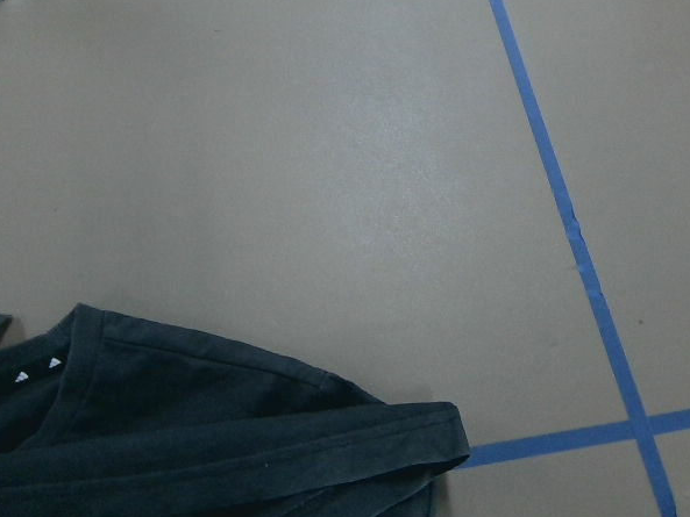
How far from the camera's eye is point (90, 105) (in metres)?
0.374

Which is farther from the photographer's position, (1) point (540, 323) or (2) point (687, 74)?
(2) point (687, 74)

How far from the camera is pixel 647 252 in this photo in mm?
333

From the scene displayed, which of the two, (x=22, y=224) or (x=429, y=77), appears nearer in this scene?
(x=22, y=224)

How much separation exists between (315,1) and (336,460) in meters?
0.332

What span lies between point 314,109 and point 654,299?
249 mm

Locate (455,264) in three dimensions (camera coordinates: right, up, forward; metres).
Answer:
(0.068, -0.004, 0.330)

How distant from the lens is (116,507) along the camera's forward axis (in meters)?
0.270

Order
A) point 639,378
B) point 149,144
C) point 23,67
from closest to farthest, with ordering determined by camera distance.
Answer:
point 639,378
point 149,144
point 23,67

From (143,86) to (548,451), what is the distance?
0.351m

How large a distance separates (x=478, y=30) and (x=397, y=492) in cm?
32.5

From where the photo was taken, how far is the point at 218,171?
0.355m

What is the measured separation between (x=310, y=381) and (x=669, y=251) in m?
0.235

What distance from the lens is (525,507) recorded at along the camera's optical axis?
0.280 m

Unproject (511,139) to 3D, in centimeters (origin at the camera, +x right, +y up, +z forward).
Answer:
(11.3, 8.1, 36.4)

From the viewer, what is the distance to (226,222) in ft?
1.118

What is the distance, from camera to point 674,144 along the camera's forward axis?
14.27 inches

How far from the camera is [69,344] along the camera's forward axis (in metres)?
0.310

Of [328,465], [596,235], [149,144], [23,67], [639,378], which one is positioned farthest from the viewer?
[23,67]

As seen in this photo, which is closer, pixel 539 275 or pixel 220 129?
pixel 539 275

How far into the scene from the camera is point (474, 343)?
0.312 m

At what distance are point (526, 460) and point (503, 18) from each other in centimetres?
31.5

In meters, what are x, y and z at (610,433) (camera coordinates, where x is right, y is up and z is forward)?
(0.144, -0.096, 0.293)
